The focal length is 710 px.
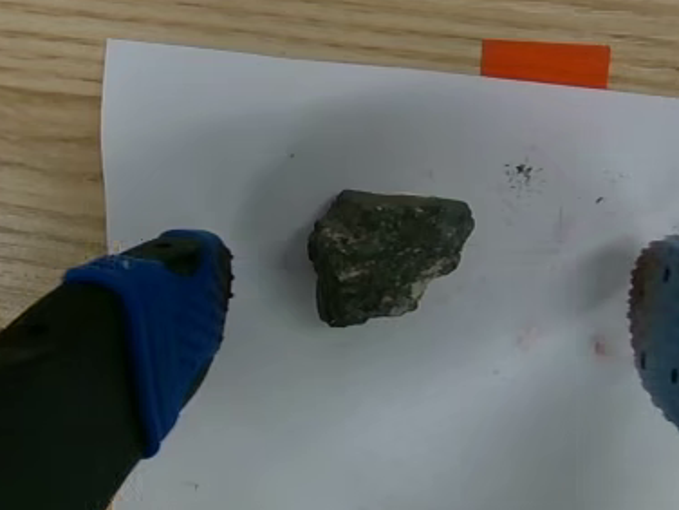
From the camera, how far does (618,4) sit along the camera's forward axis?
0.113 metres

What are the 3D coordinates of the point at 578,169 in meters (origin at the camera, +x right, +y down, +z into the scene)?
(0.041, -0.015, 0.121)

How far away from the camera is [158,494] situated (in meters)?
0.147

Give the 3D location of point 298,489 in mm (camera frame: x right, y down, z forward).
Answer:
(-8, 48, 145)

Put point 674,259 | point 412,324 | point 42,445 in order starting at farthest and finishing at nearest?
point 412,324 > point 674,259 > point 42,445

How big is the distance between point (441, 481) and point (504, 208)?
0.058 metres

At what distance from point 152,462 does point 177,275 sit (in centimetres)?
5.7

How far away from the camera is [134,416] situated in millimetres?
101

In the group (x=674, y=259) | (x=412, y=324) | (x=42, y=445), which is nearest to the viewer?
(x=42, y=445)

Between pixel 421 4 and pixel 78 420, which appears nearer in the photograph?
pixel 78 420

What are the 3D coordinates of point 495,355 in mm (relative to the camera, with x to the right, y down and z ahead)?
(29, 19, 133)

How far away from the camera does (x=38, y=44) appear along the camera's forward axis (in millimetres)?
120

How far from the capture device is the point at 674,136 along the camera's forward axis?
11.9 cm

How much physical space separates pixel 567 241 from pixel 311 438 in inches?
2.45

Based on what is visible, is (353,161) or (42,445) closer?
(42,445)

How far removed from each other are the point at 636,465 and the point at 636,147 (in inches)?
2.51

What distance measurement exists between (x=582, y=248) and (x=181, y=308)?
0.070 meters

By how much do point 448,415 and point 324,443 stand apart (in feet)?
0.083

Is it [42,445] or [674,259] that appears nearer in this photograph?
[42,445]

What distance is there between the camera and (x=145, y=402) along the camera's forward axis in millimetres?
101

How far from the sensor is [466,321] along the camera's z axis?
0.431ft

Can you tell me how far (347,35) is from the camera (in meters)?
0.117

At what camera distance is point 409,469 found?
14.2cm
